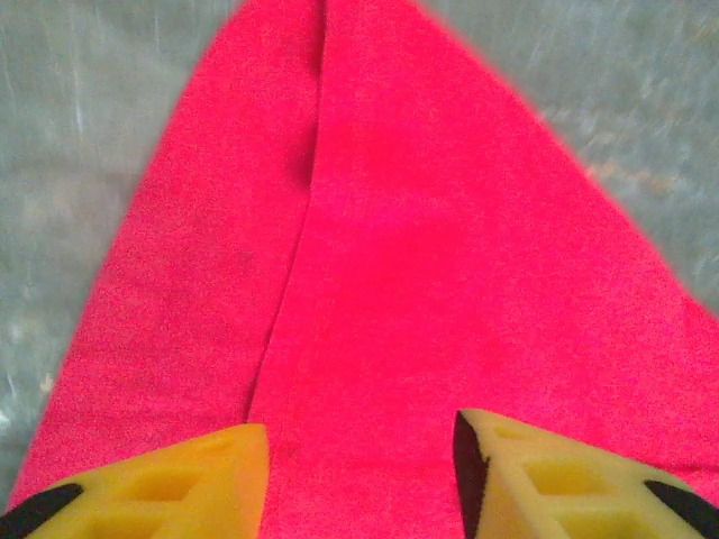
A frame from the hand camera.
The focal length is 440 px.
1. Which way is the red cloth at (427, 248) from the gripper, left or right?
Right.
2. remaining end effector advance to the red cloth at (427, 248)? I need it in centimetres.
12.0 cm.
